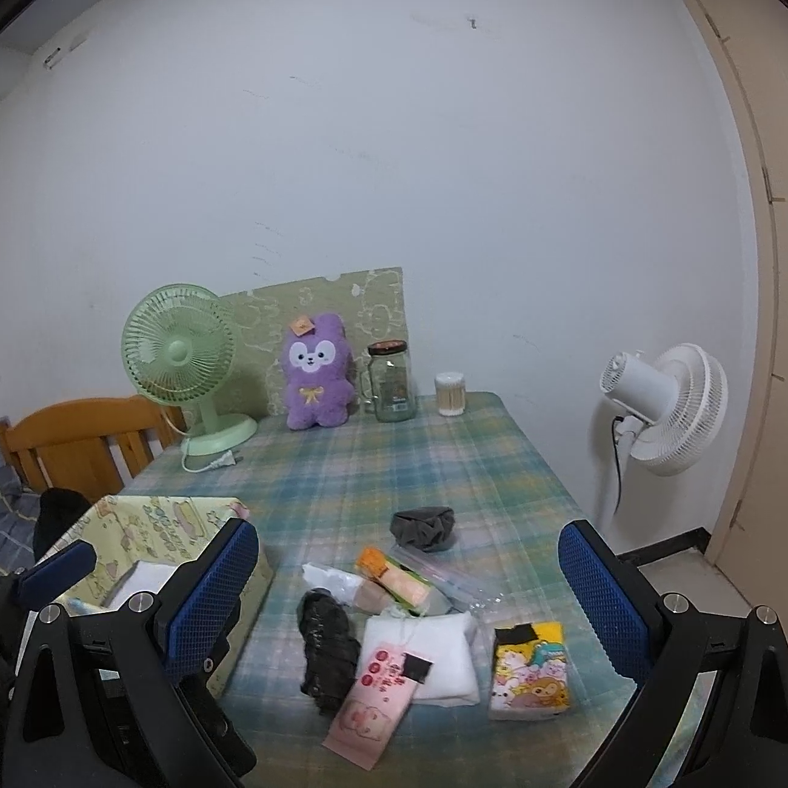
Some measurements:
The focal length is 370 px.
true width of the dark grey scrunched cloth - 57 millimeters.
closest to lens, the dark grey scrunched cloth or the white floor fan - The dark grey scrunched cloth.
